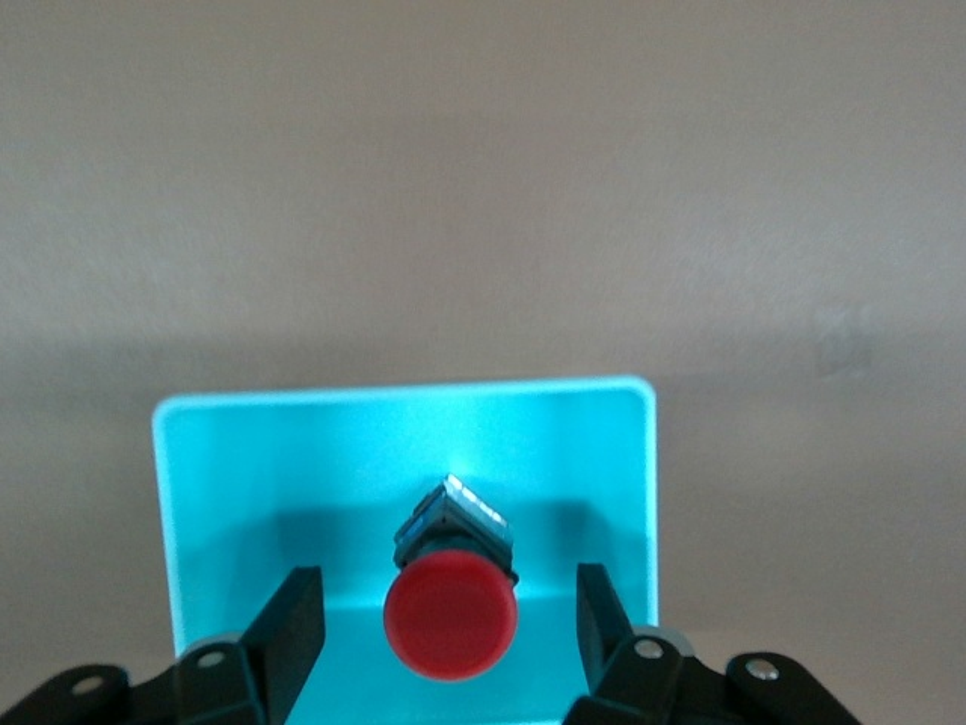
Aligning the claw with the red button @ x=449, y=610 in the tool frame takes 0.0 centimetres to the left and 0.5 centimetres down.
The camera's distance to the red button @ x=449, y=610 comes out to 16.2 centimetres.
